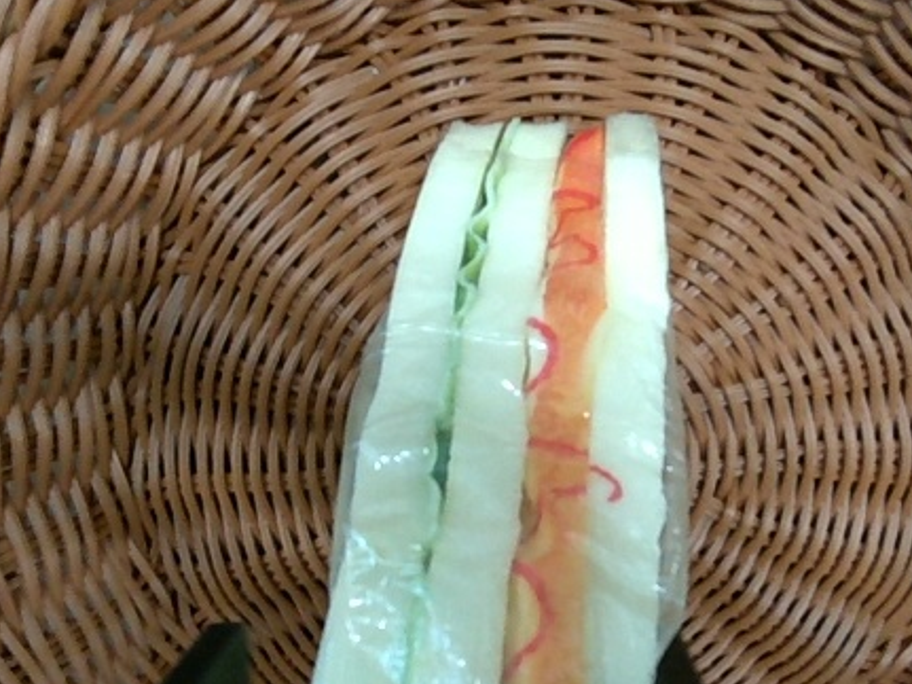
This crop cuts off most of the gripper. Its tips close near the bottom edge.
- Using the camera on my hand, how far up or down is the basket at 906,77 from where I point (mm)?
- Up 117 mm.
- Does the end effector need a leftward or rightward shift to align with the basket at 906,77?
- Right.
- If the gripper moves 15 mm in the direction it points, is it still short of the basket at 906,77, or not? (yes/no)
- Yes.
